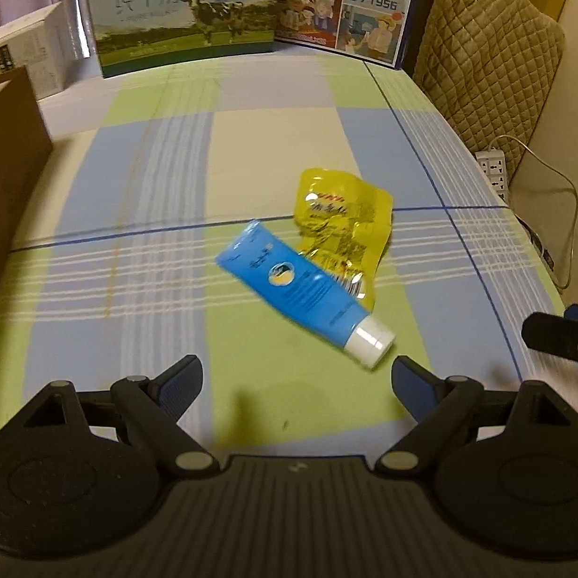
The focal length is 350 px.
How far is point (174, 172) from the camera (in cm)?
31.1
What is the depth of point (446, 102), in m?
0.614
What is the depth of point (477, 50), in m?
0.521
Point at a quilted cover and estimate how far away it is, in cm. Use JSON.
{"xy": [486, 57], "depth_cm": 54.2}
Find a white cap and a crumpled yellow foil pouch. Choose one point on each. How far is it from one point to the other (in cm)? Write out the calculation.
White cap: at (370, 342), depth ≈ 20.4 cm
Crumpled yellow foil pouch: at (342, 221), depth ≈ 25.9 cm
Offset across the image ≈ 8.1 cm
Depth offset = 25.9 - 20.4 = 5.5 cm
Total distance = sqrt(offset across the image^2 + depth offset^2) = sqrt(8.1^2 + 5.5^2) = 9.8 cm
